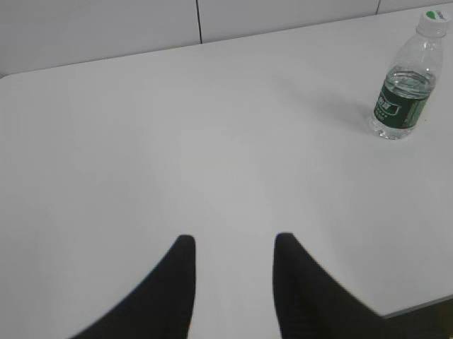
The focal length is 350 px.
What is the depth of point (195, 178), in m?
0.47
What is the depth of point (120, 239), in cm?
41.2
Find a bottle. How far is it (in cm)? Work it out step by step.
Location: (406, 83)
Edge pixels: (393, 64), (435, 85)
Size in pixels = √((435 − 393)² + (85 − 64)²) = 47 px
Physical size ≈ 5.7 cm
Depth = focal length × physical size ÷ size in pixels = 350 × 5.7 ÷ 47 = 42.4 cm
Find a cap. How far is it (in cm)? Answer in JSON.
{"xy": [432, 18], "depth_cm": 39.9}
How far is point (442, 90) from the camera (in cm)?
57.3
